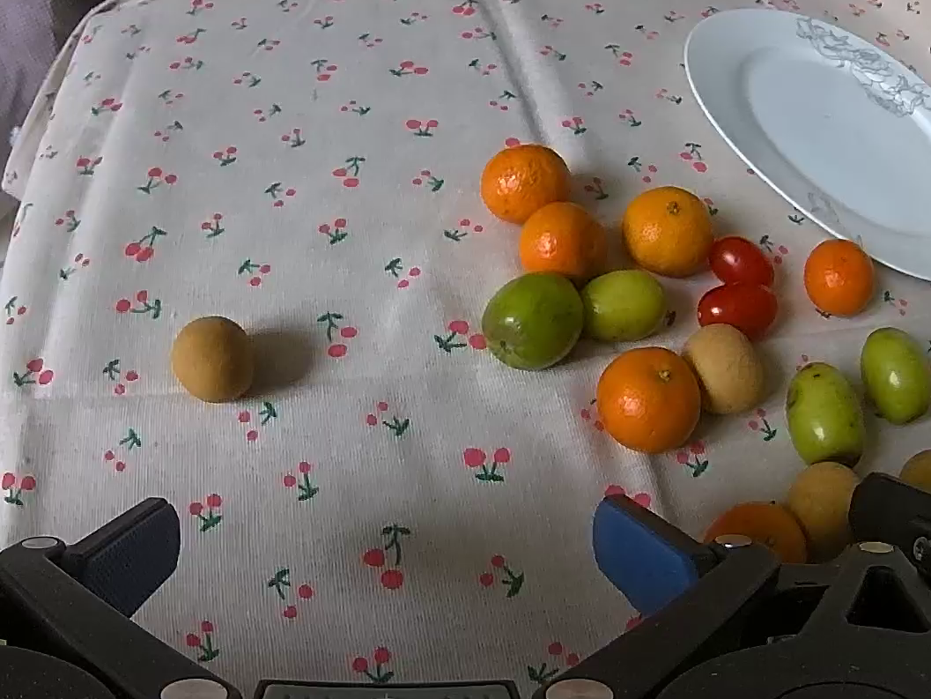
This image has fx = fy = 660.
Which direction in the image, down or up, should the cherry-print cloth @ column 262, row 139 be moved toward the brown fruit @ column 213, row 361?
A. up B. down
-> B
Does the brown fruit @ column 213, row 361 have to move left or right to be centred horizontally in the picture?
A. left B. right
-> B
Does the brown fruit @ column 213, row 361 measure more than 1.2 cm in width?
A. No B. Yes
-> B
